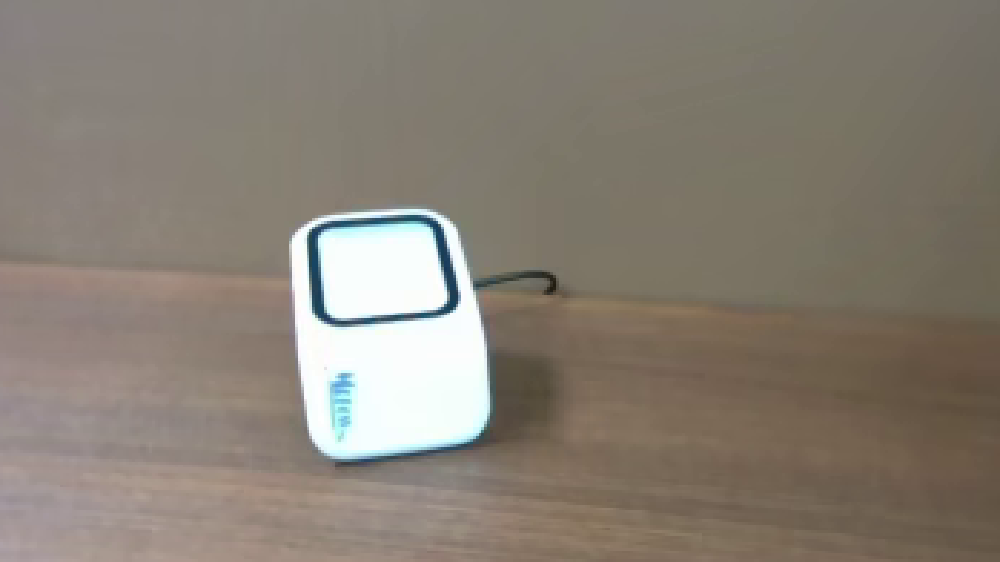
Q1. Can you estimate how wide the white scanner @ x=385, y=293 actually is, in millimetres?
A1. The real-world width of the white scanner @ x=385, y=293 is close to 87 mm.

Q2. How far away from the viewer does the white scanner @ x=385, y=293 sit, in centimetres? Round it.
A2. The white scanner @ x=385, y=293 sits 47 cm from the camera.

